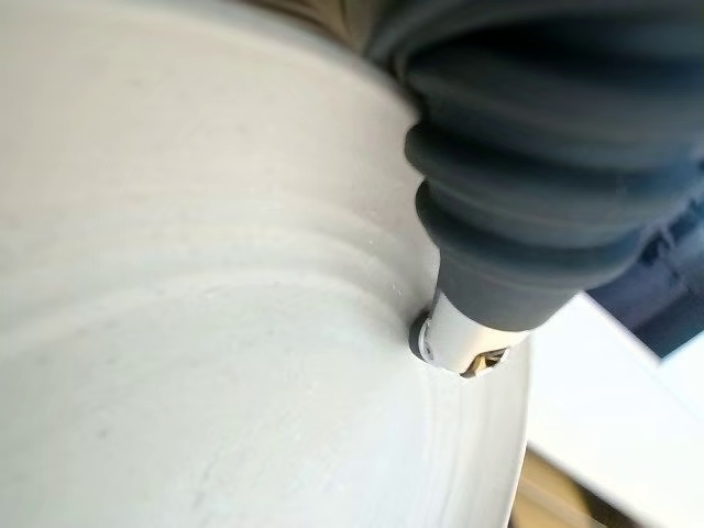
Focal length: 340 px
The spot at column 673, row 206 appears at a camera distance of 2.5 inches.
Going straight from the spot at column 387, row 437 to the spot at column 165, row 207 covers 4.7 inches.
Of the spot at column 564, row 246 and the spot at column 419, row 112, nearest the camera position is the spot at column 564, row 246.
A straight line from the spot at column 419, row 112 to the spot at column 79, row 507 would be 6.0 inches long.
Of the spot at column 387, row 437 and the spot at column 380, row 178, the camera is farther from the spot at column 387, row 437.
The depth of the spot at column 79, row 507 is 3.8 inches.
